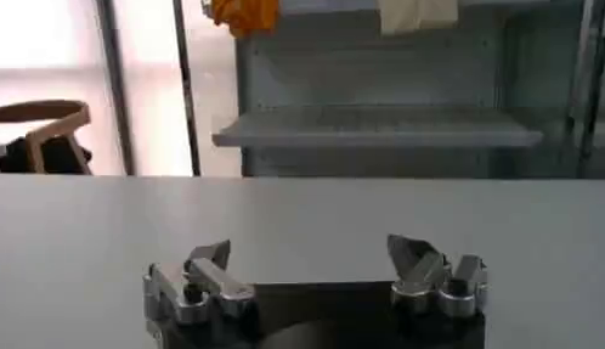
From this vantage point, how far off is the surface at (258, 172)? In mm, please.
Its depth is about 1582 mm.
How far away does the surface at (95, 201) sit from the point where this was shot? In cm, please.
Around 56.2 cm.
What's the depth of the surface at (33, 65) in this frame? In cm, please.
About 192.5 cm.
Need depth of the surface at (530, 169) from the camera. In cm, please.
138.2 cm or so.
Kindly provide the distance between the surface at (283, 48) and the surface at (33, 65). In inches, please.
Close to 52.6 in.
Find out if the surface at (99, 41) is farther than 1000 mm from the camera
Yes
